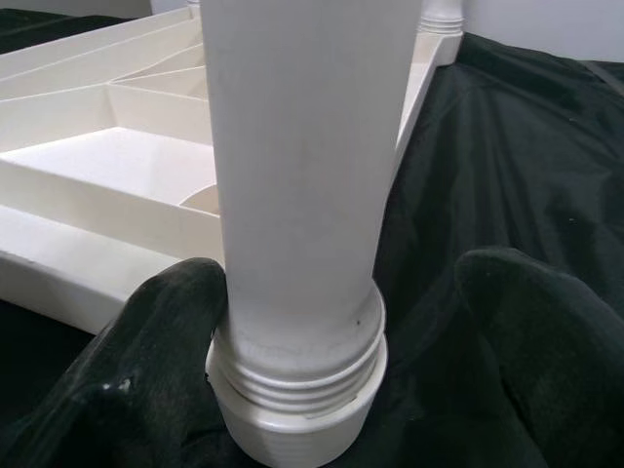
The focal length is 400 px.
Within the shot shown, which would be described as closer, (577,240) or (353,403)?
(353,403)

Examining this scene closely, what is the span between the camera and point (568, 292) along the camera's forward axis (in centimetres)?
6.9

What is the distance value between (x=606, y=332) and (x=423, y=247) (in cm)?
14.8

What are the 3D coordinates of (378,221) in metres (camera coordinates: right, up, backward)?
(0.014, 0.002, -0.081)

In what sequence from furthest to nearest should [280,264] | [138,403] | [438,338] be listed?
[438,338]
[280,264]
[138,403]

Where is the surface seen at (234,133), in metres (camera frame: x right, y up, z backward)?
(-0.013, 0.016, -0.066)

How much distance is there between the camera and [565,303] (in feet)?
0.220

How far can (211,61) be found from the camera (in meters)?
0.066

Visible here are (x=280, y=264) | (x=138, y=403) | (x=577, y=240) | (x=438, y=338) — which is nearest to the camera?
(x=138, y=403)

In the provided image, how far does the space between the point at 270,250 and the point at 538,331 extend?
0.169 feet

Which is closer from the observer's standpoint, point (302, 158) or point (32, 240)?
point (302, 158)

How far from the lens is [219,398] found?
0.313 ft

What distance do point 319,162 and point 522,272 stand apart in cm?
4.5

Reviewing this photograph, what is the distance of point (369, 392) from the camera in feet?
0.322

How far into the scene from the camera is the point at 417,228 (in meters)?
0.220

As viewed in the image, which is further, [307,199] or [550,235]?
[550,235]

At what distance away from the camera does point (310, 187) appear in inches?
2.64

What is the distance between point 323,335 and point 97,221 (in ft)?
0.408

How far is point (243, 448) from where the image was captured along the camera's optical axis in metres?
0.101

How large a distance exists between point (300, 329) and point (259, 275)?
0.015 metres

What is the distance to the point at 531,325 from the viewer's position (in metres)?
0.073

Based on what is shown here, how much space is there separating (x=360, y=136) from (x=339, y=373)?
0.055 metres

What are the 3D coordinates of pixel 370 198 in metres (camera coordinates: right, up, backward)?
(0.011, 0.006, -0.073)
